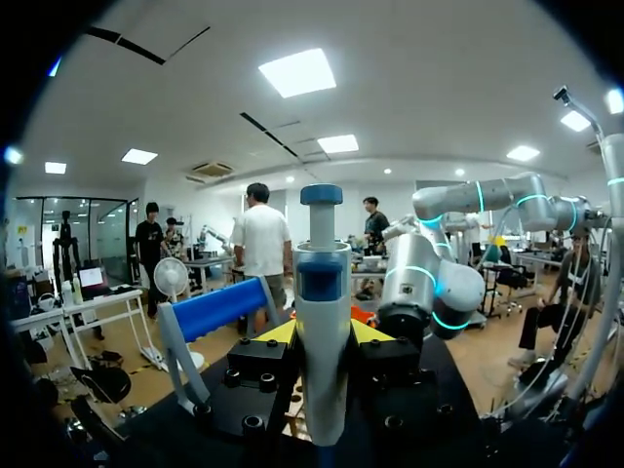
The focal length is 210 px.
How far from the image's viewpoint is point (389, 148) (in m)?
3.368

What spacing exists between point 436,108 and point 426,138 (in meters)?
0.945

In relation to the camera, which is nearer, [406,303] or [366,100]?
[406,303]

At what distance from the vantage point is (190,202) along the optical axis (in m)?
4.543

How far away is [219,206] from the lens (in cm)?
562.4

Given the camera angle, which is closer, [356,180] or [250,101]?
[250,101]

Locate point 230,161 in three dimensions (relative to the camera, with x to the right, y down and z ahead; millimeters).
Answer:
(-1777, -1607, 3514)

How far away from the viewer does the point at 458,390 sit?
31.7cm

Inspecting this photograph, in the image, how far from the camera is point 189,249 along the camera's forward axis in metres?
4.384

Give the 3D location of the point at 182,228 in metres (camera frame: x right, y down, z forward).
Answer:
(-3.437, -0.382, 4.271)

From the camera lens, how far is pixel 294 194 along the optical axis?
5881 mm

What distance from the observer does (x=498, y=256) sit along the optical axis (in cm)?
188.7

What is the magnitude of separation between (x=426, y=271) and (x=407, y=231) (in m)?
1.750

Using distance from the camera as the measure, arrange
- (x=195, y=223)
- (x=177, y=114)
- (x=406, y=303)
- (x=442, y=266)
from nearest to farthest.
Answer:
(x=406, y=303) < (x=442, y=266) < (x=177, y=114) < (x=195, y=223)

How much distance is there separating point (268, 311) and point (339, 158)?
390.9 cm

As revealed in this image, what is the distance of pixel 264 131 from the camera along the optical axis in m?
2.558

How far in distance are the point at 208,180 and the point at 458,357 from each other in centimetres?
572.9
